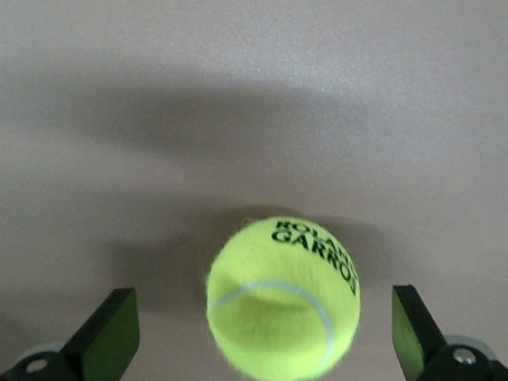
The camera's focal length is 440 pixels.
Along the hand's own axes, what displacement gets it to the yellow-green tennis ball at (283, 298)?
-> Right by 0.7 cm, then down by 0.2 cm, then forward by 0.1 cm
